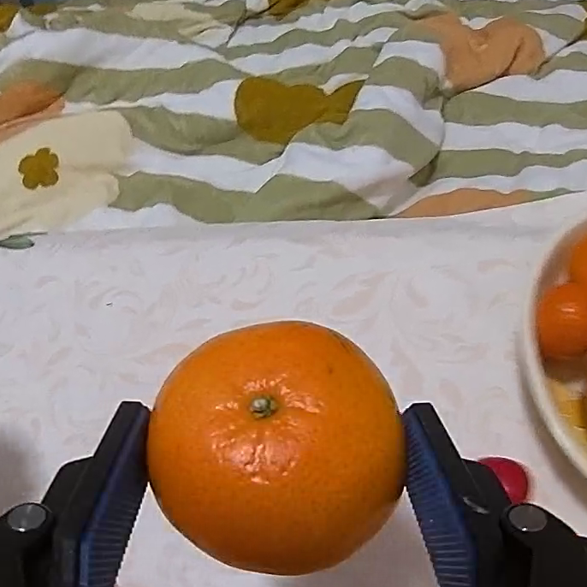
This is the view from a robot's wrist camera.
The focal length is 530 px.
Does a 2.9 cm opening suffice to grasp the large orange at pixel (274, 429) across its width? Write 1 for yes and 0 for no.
0
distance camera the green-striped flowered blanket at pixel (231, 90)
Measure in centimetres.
70.7
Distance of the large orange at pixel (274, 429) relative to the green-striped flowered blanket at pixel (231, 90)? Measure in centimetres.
68.3
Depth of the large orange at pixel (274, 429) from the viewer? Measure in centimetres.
9.6
